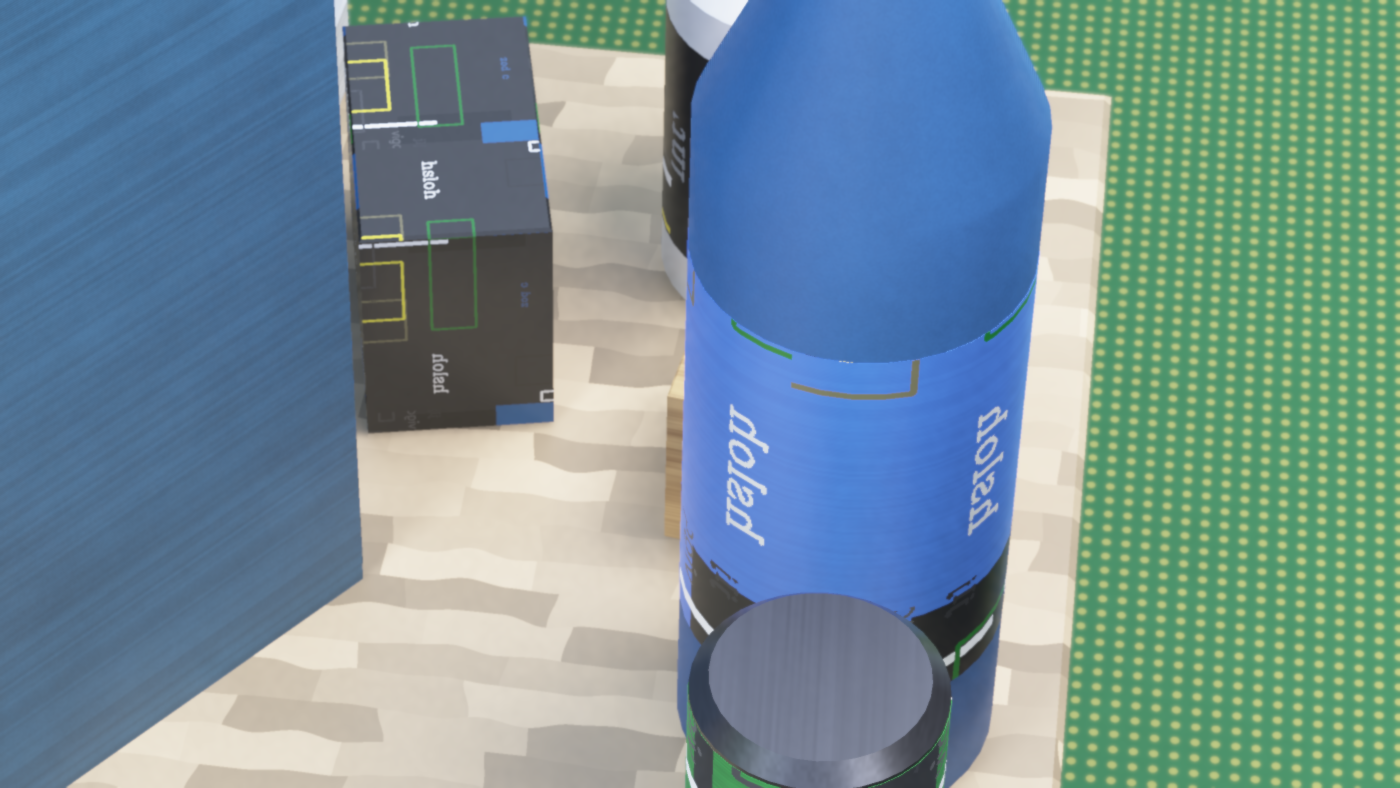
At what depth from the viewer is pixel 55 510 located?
37.40 inches

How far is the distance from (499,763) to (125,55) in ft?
0.710

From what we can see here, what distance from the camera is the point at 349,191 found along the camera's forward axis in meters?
1.160

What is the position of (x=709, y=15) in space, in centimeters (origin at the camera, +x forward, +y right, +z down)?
(105.8, 0.2, -9.3)

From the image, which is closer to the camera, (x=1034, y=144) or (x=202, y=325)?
(x=1034, y=144)

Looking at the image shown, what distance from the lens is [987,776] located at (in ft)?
3.338

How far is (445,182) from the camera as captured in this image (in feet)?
3.485

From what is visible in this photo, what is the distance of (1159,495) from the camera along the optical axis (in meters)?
1.984

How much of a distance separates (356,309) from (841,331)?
261 mm

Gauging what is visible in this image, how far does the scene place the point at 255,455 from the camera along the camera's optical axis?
0.997 metres

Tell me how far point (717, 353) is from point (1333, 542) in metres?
1.084

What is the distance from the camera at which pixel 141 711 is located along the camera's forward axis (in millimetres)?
1016

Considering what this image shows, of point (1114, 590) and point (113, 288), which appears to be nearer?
point (113, 288)

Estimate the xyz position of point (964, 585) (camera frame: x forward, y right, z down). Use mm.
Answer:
(964, 59, 43)

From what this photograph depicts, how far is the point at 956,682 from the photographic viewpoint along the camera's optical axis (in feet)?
3.240

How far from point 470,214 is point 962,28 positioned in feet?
0.719

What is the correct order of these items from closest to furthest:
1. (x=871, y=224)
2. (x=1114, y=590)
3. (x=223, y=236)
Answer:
(x=871, y=224)
(x=223, y=236)
(x=1114, y=590)

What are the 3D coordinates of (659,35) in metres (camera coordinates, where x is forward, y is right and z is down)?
(2.211, -0.021, -0.185)

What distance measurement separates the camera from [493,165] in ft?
3.501

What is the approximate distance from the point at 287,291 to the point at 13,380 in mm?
81

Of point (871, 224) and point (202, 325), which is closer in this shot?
point (871, 224)

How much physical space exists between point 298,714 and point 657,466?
4.73 inches

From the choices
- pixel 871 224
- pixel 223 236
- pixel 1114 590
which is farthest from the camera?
pixel 1114 590
